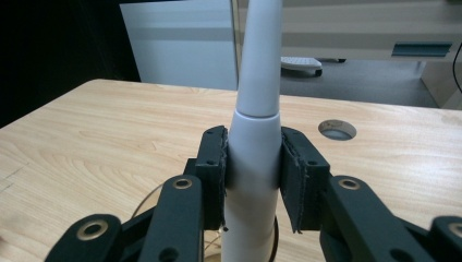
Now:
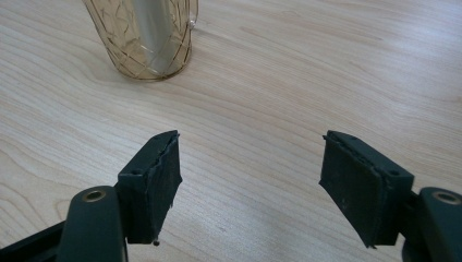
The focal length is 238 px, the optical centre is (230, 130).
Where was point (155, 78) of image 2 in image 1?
out of view
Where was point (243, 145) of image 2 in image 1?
out of view
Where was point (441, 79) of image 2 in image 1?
out of view
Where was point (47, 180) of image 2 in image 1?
out of view
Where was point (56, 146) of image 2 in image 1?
out of view
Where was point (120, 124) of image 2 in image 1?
out of view
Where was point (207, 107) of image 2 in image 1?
out of view
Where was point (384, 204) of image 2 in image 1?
on the gripper
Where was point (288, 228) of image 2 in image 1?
out of view
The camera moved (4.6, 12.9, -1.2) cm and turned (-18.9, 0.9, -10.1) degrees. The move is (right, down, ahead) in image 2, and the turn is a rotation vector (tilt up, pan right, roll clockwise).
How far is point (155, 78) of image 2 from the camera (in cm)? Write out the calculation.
Match in image 1: out of view, so can't triangulate
Estimated depth: about 20.1 cm
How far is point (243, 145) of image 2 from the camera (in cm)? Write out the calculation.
Match in image 1: out of view, so can't triangulate
Estimated depth: about 17.0 cm
